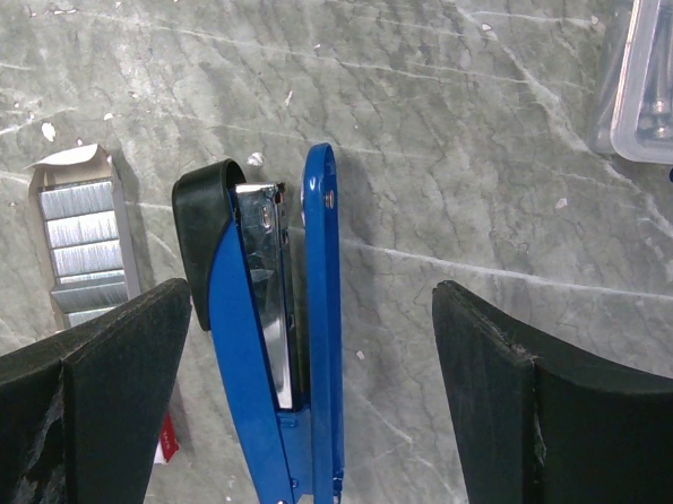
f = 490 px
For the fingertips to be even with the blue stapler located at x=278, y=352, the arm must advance 0.8 centimeters.
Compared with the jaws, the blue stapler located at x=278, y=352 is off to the left.
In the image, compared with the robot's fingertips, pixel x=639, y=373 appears lower.
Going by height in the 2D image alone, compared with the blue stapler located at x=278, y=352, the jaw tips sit higher.
